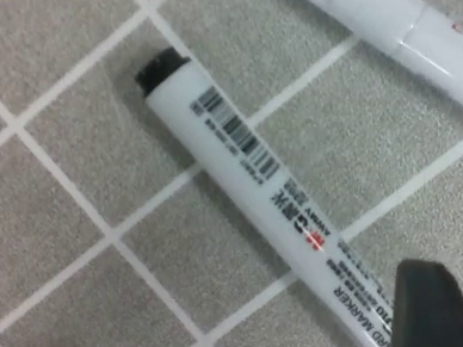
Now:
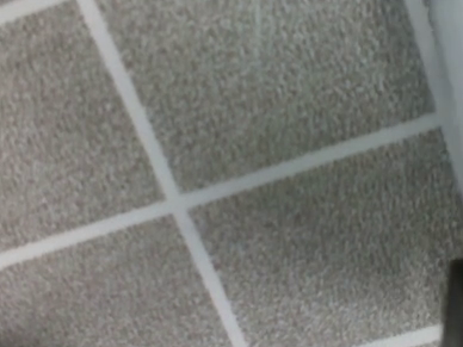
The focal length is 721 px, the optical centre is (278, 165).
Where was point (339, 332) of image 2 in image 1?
[242, 288]
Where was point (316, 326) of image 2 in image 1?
[227, 289]
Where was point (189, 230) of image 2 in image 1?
[126, 252]
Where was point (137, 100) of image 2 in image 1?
[68, 180]
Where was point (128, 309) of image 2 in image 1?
[107, 317]
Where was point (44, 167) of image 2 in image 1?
[29, 239]
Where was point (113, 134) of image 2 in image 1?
[61, 205]
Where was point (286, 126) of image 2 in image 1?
[158, 166]
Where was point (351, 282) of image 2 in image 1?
[235, 251]
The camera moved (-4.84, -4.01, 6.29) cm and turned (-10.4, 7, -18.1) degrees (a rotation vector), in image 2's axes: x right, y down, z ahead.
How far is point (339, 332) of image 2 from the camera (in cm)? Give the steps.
In image 1: (242, 288)
Lens distortion: small
Without the rotation = (242, 288) rotated by (10.4, -7, 18.1) degrees = (139, 128)
Disparity in y = 128 − 332 = -204 px
Pixels from centre = 128 − 165 = -37 px
Depth = (focal length × move down − pixels from centre × move ahead) / disparity = (721 × (-4.01) − (-37) × 6.29) / (-204) = (-2891.21 − (-232.73)) / (-204) = -2658.48 / (-204) = 13.0 cm
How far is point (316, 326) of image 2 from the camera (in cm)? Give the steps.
In image 1: (227, 289)
Lens distortion: small
Without the rotation = (227, 289) rotated by (10.4, -7, 18.1) degrees = (124, 124)
Disparity in y = 124 − 326 = -202 px
Pixels from centre = 124 − 165 = -41 px
Depth = (focal length × move down − pixels from centre × move ahead) / disparity = (721 × (-4.01) − (-41) × 6.29) / (-202) = (-2891.21 − (-257.89)) / (-202) = -2633.32 / (-202) = 13.0 cm
